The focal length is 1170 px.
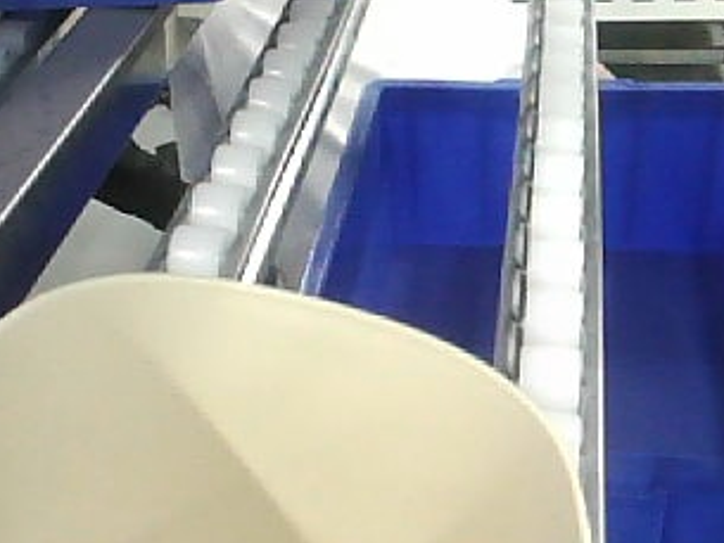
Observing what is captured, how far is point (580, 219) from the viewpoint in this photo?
19.55 inches

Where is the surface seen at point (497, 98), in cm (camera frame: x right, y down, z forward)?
(11.7, -14.8, 102.2)

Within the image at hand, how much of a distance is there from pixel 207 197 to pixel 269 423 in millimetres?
232

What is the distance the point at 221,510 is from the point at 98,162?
28.7 cm

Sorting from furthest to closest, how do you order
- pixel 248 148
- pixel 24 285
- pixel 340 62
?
pixel 340 62
pixel 248 148
pixel 24 285

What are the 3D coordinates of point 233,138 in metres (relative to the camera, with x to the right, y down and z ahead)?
(-0.062, -0.064, 0.580)

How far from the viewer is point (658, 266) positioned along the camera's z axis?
1.041 m

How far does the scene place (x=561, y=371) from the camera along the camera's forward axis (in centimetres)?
41.6

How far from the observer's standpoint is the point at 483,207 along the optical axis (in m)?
1.063

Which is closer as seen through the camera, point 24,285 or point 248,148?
point 24,285

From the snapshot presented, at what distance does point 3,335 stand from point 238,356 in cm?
6.5

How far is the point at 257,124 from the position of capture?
591mm

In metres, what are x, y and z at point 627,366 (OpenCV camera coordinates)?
(0.208, 0.075, 0.917)

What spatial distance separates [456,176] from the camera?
1055mm

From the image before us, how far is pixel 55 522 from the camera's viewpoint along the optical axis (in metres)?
0.294

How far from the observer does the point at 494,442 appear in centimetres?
28.2

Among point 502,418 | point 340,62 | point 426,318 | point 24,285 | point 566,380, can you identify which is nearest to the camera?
point 502,418

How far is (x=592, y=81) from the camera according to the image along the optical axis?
0.617 metres

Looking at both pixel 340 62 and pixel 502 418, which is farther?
pixel 340 62

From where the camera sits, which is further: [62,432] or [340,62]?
[340,62]

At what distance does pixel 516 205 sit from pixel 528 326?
9.4 centimetres

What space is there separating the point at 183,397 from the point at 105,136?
0.982ft
